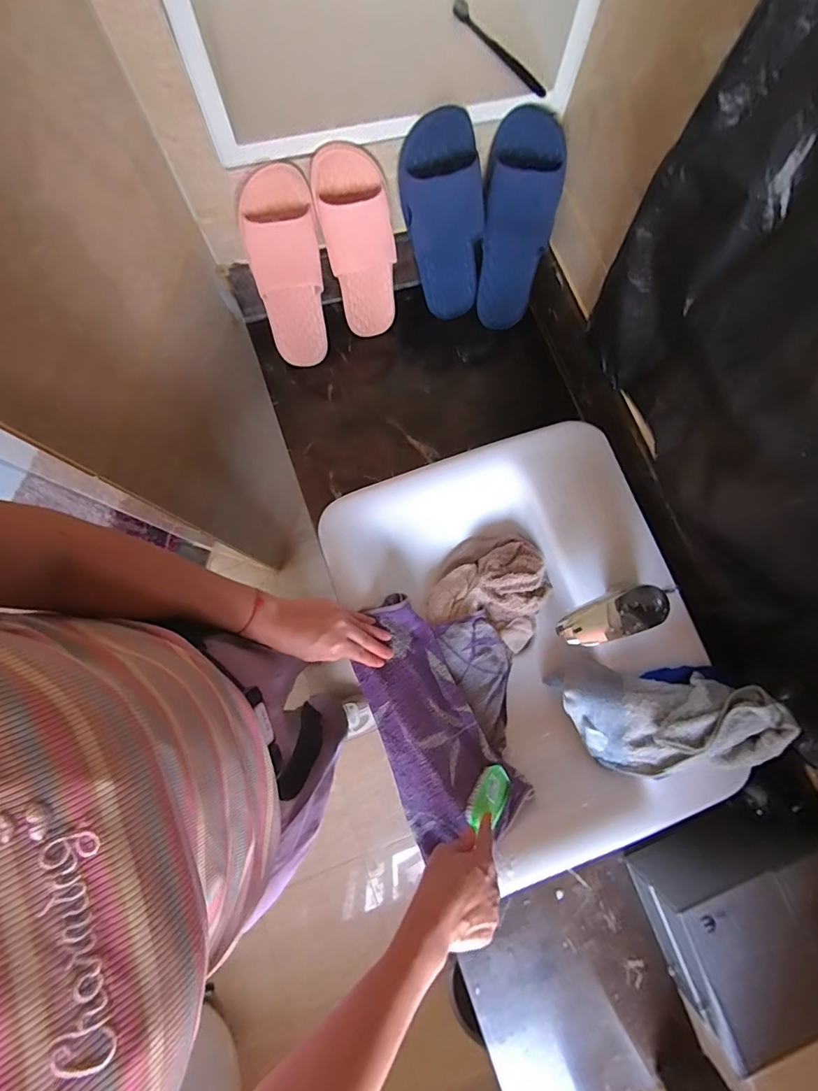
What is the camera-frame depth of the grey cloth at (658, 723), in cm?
56.5
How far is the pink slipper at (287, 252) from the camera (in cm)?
67.9
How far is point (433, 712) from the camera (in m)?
0.565
